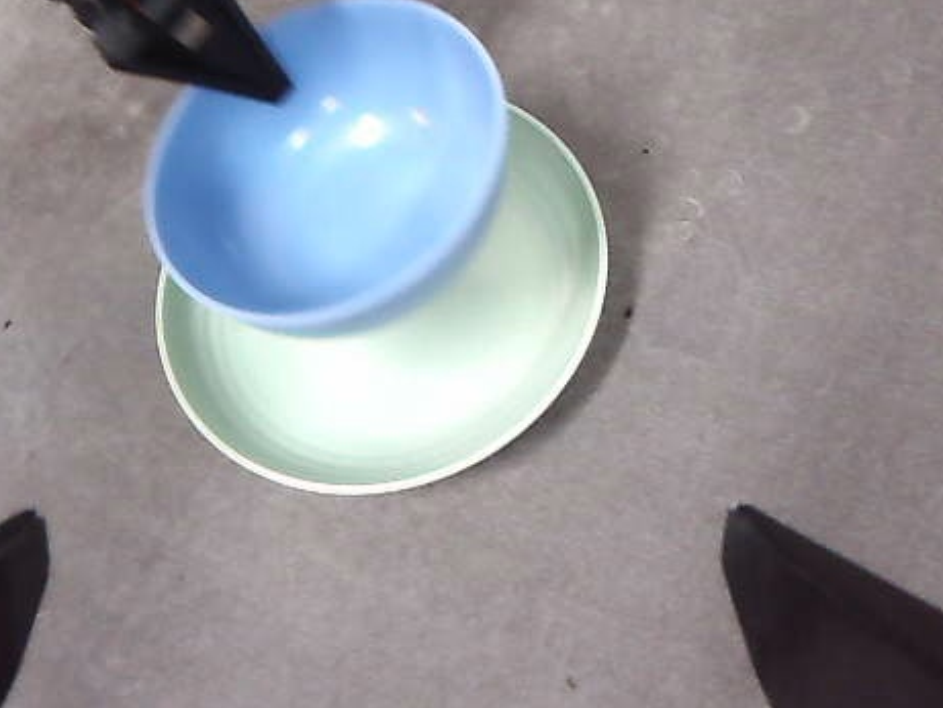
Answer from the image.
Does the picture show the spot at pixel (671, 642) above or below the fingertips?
Below
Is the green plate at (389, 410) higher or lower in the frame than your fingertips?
Higher
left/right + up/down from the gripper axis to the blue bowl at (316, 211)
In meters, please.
Left 0.028 m / down 0.024 m
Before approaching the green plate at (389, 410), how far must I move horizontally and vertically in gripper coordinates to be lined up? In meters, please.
Right 0.002 m / down 0.107 m
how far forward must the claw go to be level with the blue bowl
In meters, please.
0.262 m
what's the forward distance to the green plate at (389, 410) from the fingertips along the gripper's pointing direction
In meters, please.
0.246 m
